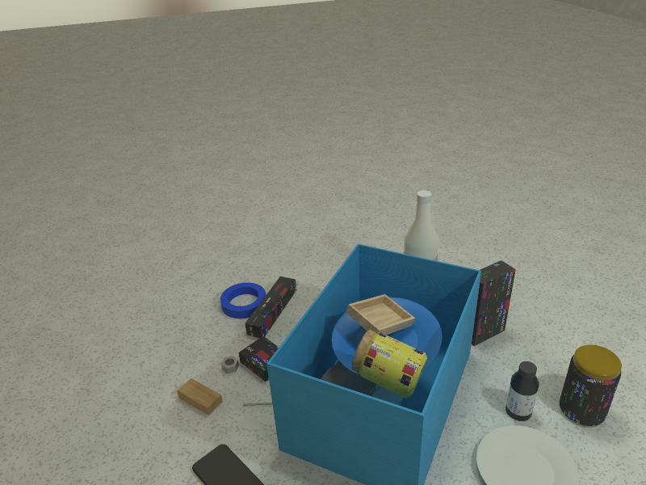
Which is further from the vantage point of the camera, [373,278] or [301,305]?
[301,305]

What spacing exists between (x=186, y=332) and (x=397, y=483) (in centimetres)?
61.7

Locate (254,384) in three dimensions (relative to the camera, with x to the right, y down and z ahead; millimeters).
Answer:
(-142, 295, 1129)

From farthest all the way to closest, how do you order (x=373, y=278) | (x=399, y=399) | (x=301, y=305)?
(x=301, y=305) → (x=373, y=278) → (x=399, y=399)

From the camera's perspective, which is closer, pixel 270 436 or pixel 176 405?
pixel 270 436

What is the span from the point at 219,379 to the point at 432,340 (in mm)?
459

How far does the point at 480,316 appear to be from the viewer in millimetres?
1149

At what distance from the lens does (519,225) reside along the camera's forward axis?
1602 mm

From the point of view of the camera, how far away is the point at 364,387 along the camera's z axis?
99.3 centimetres

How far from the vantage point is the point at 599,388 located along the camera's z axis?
0.945m

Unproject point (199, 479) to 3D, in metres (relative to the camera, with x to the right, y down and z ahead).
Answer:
(-0.217, 0.415, 0.950)

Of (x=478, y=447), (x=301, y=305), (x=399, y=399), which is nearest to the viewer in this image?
(x=478, y=447)

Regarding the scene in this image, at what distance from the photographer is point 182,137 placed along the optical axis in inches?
91.09

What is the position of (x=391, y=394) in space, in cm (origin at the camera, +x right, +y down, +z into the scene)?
(12.6, 27.9, 100.0)

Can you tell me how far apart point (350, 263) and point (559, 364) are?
48.6cm

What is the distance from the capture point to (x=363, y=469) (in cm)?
90.5

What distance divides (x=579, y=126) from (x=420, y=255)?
4.596ft

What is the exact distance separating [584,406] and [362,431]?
1.397ft

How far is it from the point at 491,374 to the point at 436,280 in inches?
8.97

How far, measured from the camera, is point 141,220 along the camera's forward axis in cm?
173.2

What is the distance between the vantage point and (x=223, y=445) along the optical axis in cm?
99.7

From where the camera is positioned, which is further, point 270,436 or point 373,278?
point 373,278

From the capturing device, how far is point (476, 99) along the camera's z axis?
8.344 ft
